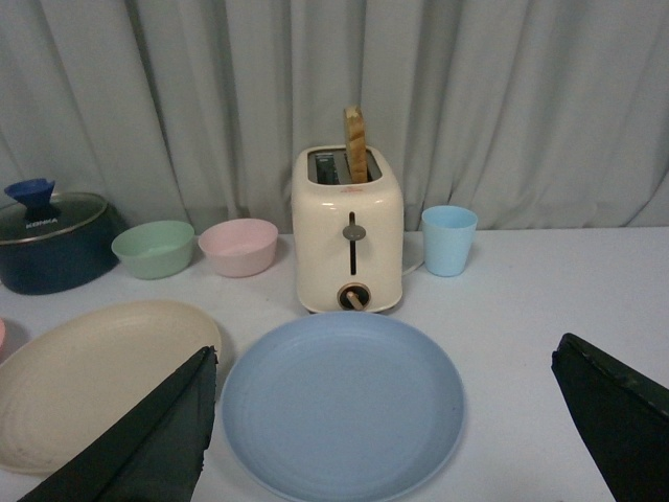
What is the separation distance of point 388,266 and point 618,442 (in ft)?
1.372

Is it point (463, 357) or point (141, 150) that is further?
point (141, 150)

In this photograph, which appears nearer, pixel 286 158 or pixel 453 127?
pixel 453 127

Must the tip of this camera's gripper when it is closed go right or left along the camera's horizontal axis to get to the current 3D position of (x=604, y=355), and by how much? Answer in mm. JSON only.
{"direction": "right", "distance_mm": 48}

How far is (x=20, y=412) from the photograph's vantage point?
0.403 metres

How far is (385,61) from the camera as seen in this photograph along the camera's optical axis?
54.9 cm

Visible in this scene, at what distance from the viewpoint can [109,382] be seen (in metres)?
0.440

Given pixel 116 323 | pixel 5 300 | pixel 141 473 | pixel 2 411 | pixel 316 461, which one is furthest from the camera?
pixel 5 300

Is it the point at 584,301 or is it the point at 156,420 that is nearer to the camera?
the point at 156,420

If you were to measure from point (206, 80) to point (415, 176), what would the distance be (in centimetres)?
34.0

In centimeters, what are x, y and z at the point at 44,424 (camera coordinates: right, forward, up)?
(-27.8, 39.5, -16.1)

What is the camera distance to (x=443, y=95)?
0.596 metres

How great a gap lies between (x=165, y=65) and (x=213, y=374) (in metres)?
0.599

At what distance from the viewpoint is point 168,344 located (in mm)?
489

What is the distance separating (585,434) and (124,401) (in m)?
0.437

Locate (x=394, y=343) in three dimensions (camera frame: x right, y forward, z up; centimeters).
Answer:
(6.8, 47.3, -9.9)

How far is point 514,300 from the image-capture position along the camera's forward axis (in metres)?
0.556

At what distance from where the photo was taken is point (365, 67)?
55.7 centimetres

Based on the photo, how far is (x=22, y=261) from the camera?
563 millimetres

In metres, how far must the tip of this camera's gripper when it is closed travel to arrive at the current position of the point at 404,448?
0.307

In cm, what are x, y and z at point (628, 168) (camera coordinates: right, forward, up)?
(46.9, 65.8, 13.9)

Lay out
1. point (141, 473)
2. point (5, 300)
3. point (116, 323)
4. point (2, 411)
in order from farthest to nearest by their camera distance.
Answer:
point (5, 300) > point (116, 323) > point (2, 411) > point (141, 473)

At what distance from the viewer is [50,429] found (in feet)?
1.275

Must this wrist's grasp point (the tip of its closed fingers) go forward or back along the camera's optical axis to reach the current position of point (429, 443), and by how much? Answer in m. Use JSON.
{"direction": "forward", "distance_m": 0.264}

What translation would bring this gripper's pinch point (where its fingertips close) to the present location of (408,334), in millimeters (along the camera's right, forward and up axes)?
(75, 370, -66)

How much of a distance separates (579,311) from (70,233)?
0.694 metres

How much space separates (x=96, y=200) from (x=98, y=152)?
3.01 inches
